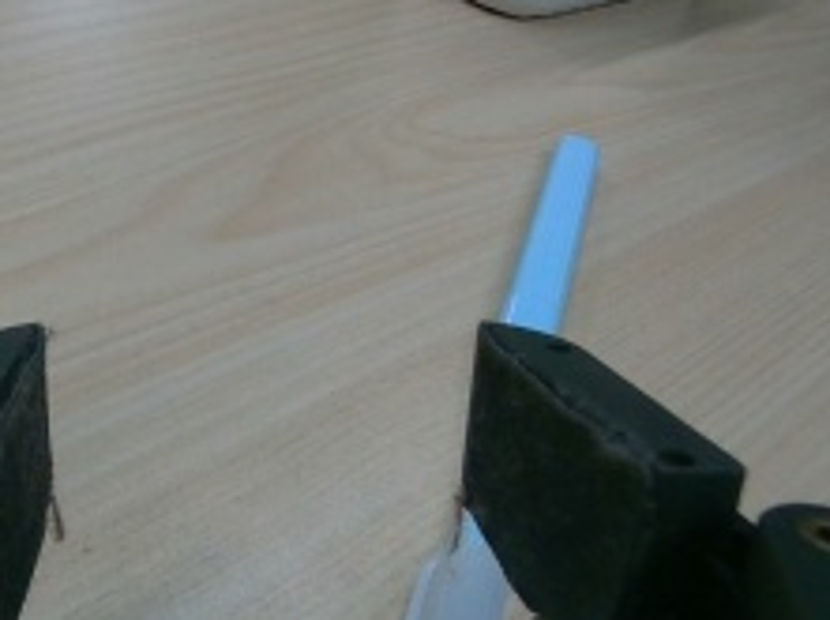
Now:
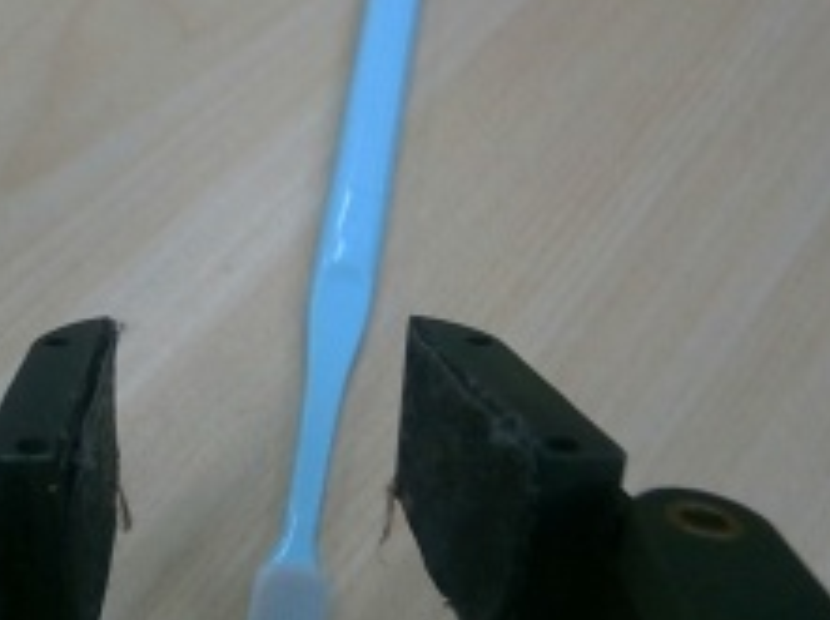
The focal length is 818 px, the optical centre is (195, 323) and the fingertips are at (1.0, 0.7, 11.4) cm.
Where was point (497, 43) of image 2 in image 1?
[657, 241]
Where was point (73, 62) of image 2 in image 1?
[291, 173]
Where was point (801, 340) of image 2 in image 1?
out of view
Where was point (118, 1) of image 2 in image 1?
[334, 146]
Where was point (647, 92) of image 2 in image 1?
[798, 303]
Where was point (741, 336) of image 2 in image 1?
out of view
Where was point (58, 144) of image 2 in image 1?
[271, 219]
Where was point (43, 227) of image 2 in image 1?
[249, 268]
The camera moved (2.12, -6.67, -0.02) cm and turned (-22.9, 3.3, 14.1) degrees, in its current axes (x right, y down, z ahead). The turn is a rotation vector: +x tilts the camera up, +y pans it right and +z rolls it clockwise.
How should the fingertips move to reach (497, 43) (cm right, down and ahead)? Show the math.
In image 1: (657, 241)
Lens distortion: small
With the camera's turn undone = (657, 241) rotated by (22.9, -3.3, -14.1) degrees = (584, -239)
Parallax in y = -239 - 43 = -282 px
Pixels from centre = -239 - 323 = -562 px
Depth = (focal length · move down - pixels from centre · move ahead) / parallax = (818 · (-6.67) - (-562) · (-0.02)) / (-282) = (-5456.06 - 11.24) / (-282) = -5467.3 / (-282) = 19.4 cm
Right of the camera = (x - centre x) · depth / focal length = (497 - 195) · 19.4 / 818 = 7.2 cm
Down from the camera = (y - centre y) · depth / focal length = (43 - 323) · 19.4 / 818 = -6.6 cm
Offset = (right, down, depth) - fingertips = (7.2, -6.6, 19.4) - (1.0, 0.7, 11.4) = (6.2, -7.3, 8.0) cm
Between the fingers? no
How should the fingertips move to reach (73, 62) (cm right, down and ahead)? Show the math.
In image 1: (291, 173)
Lens distortion: small
With the camera's turn undone = (291, 173) rotated by (22.9, -3.3, -14.1) degrees = (165, -227)
Parallax in y = -227 - 62 = -289 px
Pixels from centre = -227 - 323 = -550 px
Depth = (focal length · move down - pixels from centre · move ahead) / parallax = (818 · (-6.67) - (-550) · (-0.02)) / (-289) = (-5456.06 - 11) / (-289) = -5467.06 / (-289) = 18.9 cm
Right of the camera = (x - centre x) · depth / focal length = (73 - 195) · 18.9 / 818 = -2.8 cm
Down from the camera = (y - centre y) · depth / focal length = (62 - 323) · 18.9 / 818 = -6.0 cm
Offset = (right, down, depth) - fingertips = (-2.8, -6.0, 18.9) - (1.0, 0.7, 11.4) = (-3.8, -6.7, 7.5) cm
Between the fingers? no
